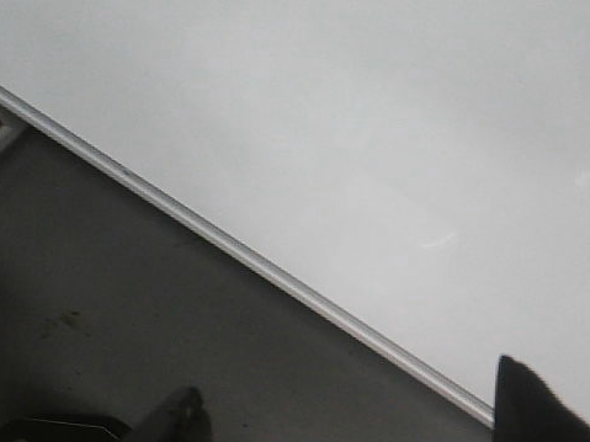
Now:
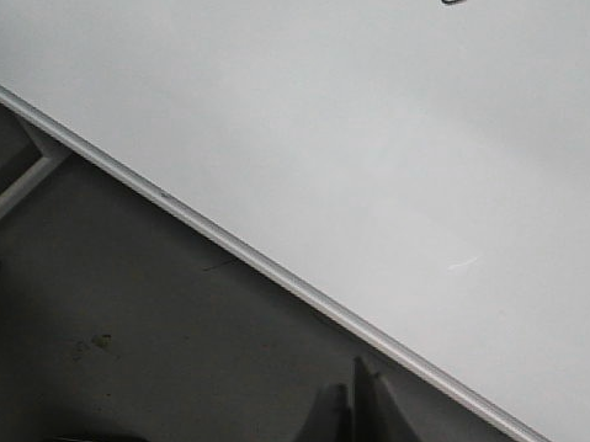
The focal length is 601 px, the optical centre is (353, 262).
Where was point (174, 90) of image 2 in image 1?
[138, 62]
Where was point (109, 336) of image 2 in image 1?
[77, 314]
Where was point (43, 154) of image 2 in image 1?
[3, 123]
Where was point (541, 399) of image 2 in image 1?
hidden
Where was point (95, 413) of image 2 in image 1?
[65, 392]
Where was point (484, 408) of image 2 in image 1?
[462, 392]
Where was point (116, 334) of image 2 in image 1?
[85, 311]
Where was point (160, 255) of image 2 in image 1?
[130, 230]
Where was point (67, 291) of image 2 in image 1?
[32, 267]
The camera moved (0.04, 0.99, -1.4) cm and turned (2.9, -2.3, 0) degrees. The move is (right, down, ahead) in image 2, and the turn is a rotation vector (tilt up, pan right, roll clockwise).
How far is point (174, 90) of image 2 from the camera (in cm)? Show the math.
Same point in image 1: (138, 62)
Lens distortion: small
With the camera's turn undone = (138, 62) rotated by (-2.9, 2.3, 0) degrees = (168, 98)
Parallax in y = 98 − 90 = 8 px, too small to triangulate
Estimated depth ≈ 48.3 cm
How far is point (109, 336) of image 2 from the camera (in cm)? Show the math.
Same point in image 1: (77, 314)
Lens distortion: small
With the camera's turn undone = (77, 314) rotated by (-2.9, 2.3, 0) degrees = (104, 344)
Parallax in y = 344 − 336 = 8 px, too small to triangulate
Estimated depth ≈ 104.9 cm
